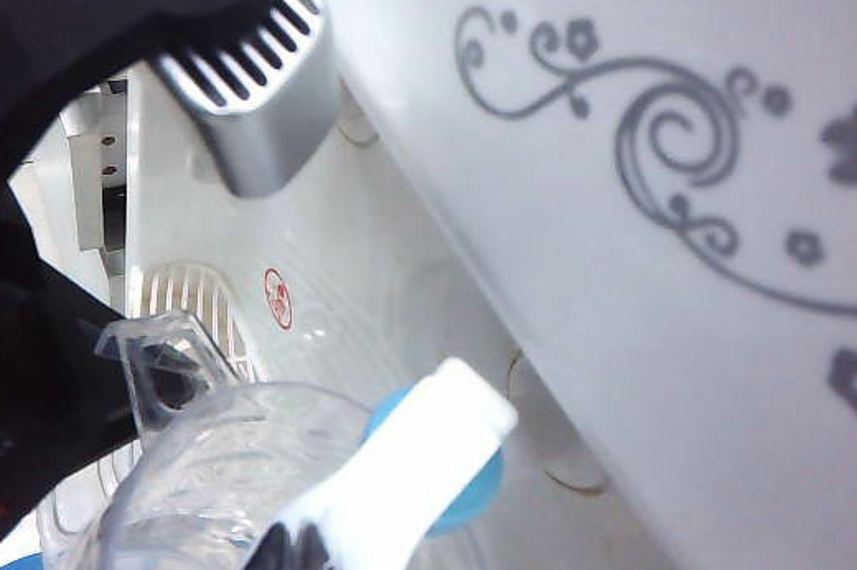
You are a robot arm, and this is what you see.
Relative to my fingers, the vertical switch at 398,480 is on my right.
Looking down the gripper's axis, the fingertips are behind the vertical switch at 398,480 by 0.3 inches.
